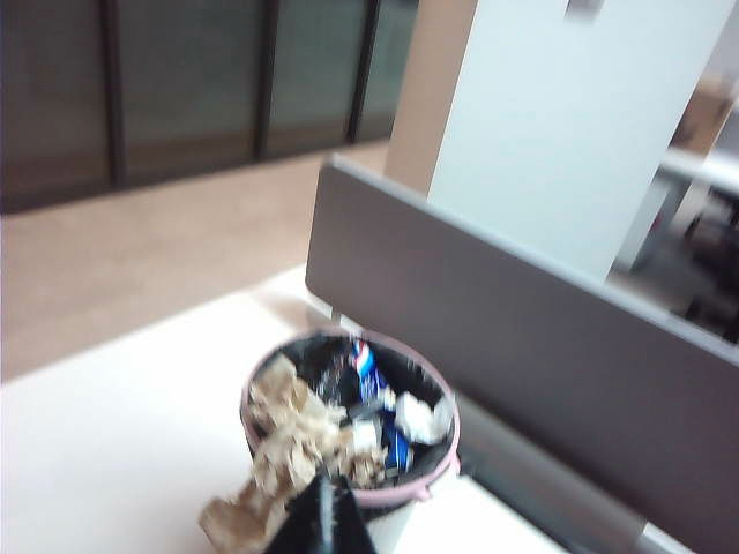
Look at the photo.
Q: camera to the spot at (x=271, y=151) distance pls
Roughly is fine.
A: approx. 13ft
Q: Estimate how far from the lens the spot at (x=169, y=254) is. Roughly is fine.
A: approx. 9ft
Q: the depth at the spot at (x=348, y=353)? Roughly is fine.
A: approx. 2ft
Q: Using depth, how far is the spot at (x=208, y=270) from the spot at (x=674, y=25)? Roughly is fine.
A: approx. 7ft
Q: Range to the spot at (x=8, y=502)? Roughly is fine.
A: approx. 2ft
